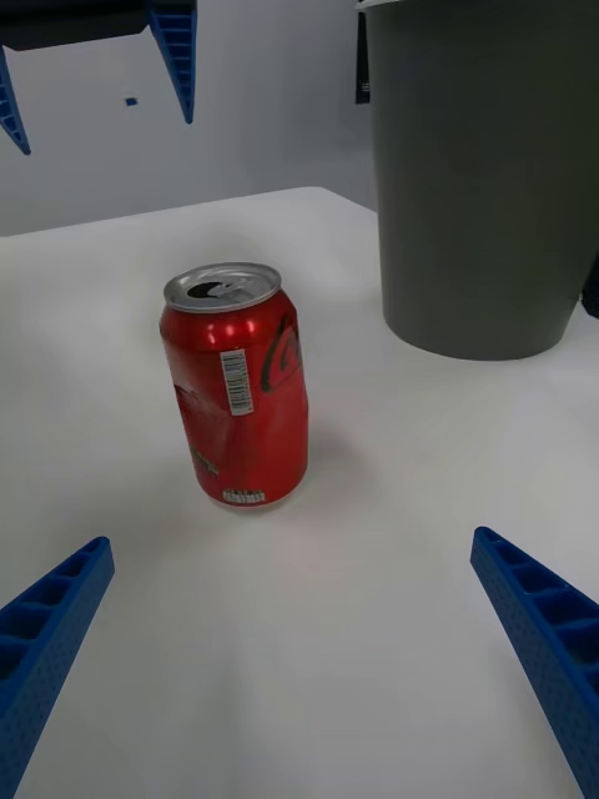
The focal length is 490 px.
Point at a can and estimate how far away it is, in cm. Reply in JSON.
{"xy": [233, 353], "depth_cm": 22.2}
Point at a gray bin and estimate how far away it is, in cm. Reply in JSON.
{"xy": [487, 147], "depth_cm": 30.8}
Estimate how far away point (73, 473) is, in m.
0.309
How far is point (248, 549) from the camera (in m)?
0.262
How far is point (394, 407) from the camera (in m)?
0.366
